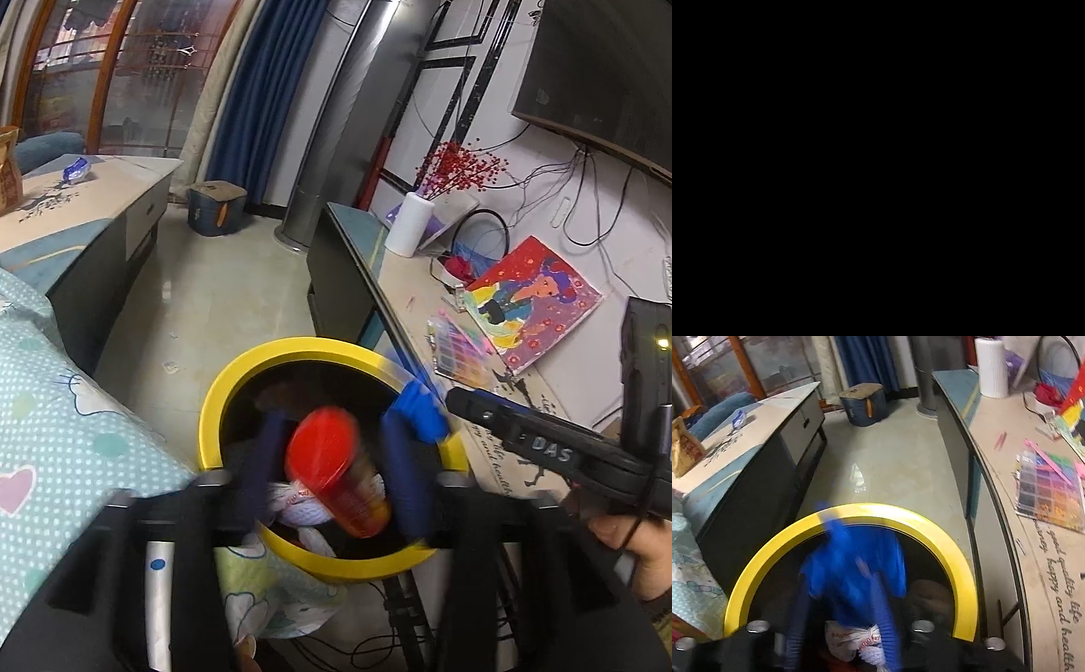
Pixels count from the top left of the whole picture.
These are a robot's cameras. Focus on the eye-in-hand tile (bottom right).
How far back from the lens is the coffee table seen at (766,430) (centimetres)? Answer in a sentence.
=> The camera is separated from the coffee table seen at (766,430) by 89.5 centimetres.
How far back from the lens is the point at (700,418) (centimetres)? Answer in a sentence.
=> The camera is separated from the point at (700,418) by 155.9 centimetres.
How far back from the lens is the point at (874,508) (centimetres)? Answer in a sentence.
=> The camera is separated from the point at (874,508) by 29.9 centimetres.
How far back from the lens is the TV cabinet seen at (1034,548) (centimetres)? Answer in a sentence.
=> The camera is separated from the TV cabinet seen at (1034,548) by 29.4 centimetres.
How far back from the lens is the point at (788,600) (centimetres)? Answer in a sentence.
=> The camera is separated from the point at (788,600) by 8.4 centimetres.
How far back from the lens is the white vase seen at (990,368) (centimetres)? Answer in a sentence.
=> The camera is separated from the white vase seen at (990,368) by 61.3 centimetres.
